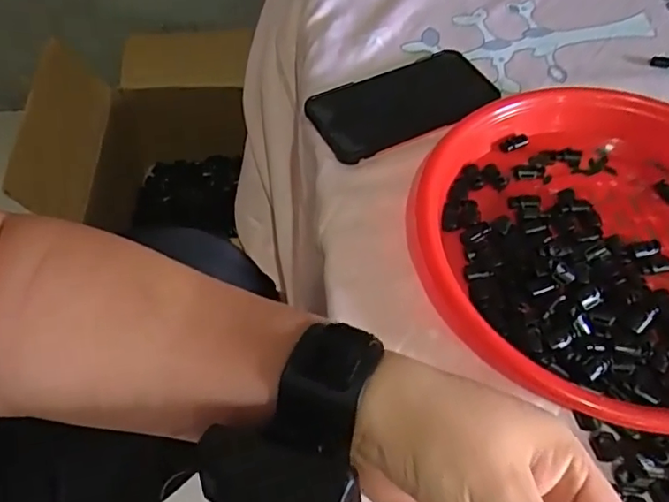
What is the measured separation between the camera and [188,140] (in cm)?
96.7

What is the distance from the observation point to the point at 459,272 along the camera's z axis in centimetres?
37.5

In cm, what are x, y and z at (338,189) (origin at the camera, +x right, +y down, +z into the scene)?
(0.3, -4.5, 42.0)

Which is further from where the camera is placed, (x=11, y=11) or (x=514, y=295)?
(x=11, y=11)

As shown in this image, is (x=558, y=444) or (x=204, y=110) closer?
(x=558, y=444)

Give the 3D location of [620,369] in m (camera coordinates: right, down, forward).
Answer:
(0.166, 0.069, 0.331)

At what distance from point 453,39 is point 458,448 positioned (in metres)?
0.40

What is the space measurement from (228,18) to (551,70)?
0.74 m

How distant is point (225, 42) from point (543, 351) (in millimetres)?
792

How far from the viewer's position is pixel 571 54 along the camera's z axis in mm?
504

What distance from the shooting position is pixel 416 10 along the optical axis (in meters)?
0.52

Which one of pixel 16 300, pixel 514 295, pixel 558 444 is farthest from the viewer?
pixel 514 295

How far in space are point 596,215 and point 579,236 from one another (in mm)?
28

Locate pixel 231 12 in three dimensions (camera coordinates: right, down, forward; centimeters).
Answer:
(-18.8, -43.8, 105.1)

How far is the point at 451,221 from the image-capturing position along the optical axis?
0.39 m

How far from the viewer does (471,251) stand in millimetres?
377

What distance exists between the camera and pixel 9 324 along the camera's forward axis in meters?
0.25

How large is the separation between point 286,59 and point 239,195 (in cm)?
19.2

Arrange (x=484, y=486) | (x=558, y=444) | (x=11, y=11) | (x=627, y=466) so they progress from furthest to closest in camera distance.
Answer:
(x=11, y=11) > (x=627, y=466) > (x=558, y=444) > (x=484, y=486)

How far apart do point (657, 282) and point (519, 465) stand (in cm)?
21.6

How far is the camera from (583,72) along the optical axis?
49.0cm

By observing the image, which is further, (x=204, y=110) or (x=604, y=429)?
(x=204, y=110)

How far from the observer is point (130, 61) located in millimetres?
981
